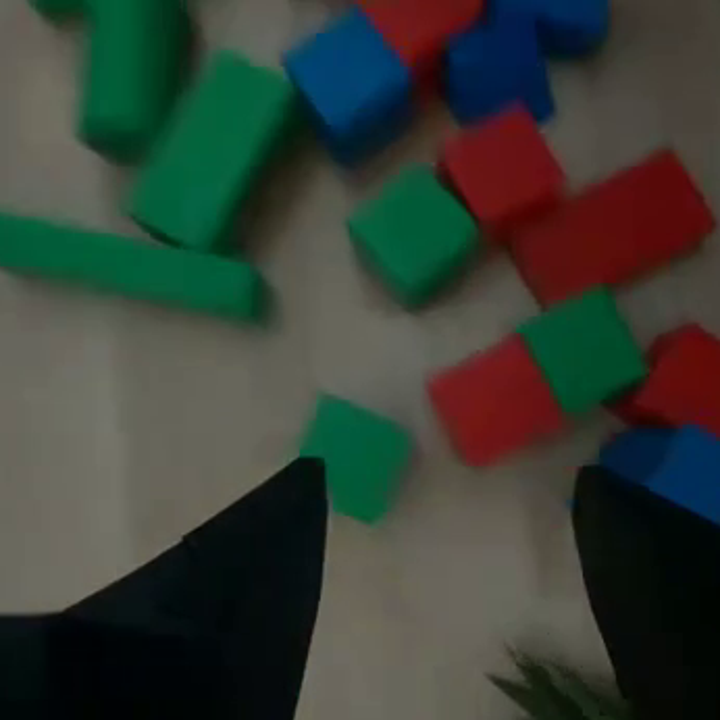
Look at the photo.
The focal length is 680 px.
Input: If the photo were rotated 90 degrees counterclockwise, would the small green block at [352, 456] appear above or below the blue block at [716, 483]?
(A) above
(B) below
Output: B
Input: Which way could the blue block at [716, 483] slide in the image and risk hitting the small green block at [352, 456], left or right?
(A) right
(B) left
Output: B
